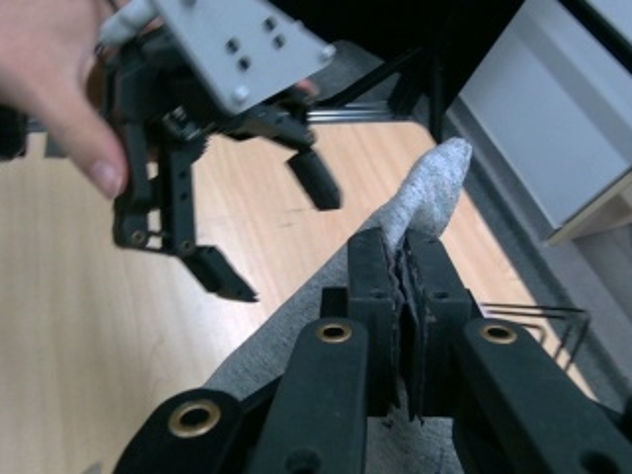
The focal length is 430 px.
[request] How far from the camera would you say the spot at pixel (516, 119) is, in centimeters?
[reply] 155.5 centimeters.
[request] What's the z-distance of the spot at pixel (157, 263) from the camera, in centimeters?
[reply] 45.5 centimeters.
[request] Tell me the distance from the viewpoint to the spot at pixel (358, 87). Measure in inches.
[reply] 61.1 inches.
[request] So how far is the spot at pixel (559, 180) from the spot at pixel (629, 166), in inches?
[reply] 9.2 inches.
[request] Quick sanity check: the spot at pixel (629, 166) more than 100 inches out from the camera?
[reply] No.
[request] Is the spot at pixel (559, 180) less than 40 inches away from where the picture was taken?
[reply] No.
